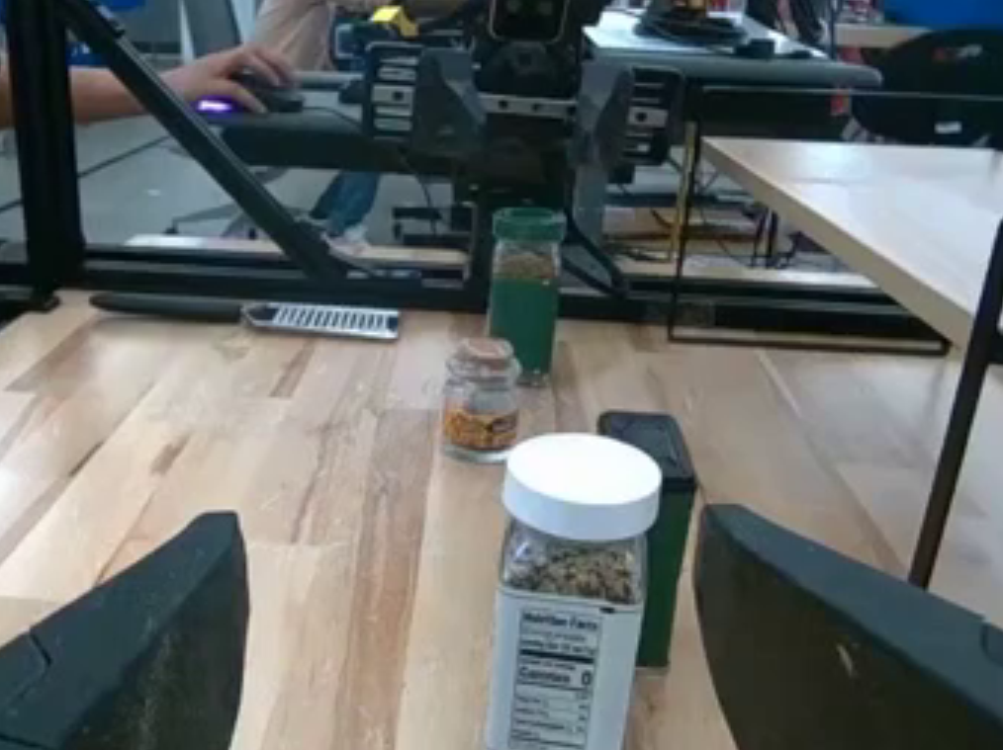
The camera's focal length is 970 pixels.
Input: Does the metal grater fail to be nearer the camera than the smooth white lid?
[A] yes
[B] no
Output: [A] yes
Input: If the picture were mirrored horizontally, on which side of the metal grater would the smooth white lid show up, left or right?
[A] left
[B] right
Output: [A] left
Input: Suppose the wrist-camera picture is spun 180 degrees. Of the smooth white lid or the green-lidded jar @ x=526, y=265, which ends up closer to the image's bottom?
[A] the smooth white lid
[B] the green-lidded jar
Output: [B] the green-lidded jar
Input: To make 'the metal grater is ___ the camera than the smooth white lid' false, which would you put in the blank, farther from or closer to?
[A] closer to
[B] farther from
Output: [A] closer to
Input: Which side should I shove the metal grater from, left or right, so it slides out of the frame across the closer side edge?
[A] right
[B] left
Output: [A] right
Input: If each object's y is its pixel distance from the top edge of the image, which is nearer zero, the green-lidded jar or the smooth white lid?
[A] the green-lidded jar
[B] the smooth white lid
Output: [A] the green-lidded jar
